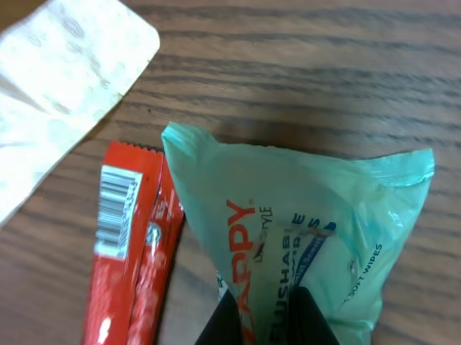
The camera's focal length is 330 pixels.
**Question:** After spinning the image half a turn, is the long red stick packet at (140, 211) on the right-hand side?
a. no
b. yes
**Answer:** b.

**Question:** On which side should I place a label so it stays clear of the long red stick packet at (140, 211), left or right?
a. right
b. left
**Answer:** a.

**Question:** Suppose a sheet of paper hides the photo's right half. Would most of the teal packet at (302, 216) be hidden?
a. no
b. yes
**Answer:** b.

